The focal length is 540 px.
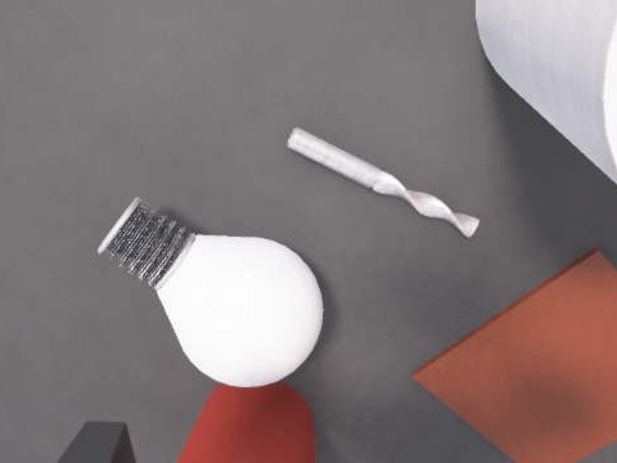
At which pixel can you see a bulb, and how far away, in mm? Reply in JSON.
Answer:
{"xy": [225, 296], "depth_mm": 186}

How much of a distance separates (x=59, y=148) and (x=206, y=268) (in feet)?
0.271

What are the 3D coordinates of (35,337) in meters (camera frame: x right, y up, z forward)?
(-0.134, -0.052, 0.265)

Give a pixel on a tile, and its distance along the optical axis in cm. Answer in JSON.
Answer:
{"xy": [567, 367], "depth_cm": 24.8}

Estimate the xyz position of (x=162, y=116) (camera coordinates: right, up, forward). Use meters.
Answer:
(-0.056, 0.044, 0.207)

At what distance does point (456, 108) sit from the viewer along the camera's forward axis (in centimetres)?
19.9

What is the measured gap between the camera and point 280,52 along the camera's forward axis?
193mm

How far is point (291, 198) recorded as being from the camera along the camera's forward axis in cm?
22.0

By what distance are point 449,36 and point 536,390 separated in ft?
0.552

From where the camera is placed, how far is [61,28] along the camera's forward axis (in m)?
0.194

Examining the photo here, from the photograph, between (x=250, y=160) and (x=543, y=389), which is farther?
(x=543, y=389)

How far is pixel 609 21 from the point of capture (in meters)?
0.089

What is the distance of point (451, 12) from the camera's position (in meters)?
0.184

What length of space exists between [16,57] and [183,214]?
0.084m

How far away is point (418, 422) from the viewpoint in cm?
27.6

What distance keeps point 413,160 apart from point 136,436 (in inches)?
8.29

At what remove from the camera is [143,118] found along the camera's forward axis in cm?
20.8

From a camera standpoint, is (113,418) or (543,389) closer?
(543,389)

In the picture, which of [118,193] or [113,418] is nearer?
[118,193]
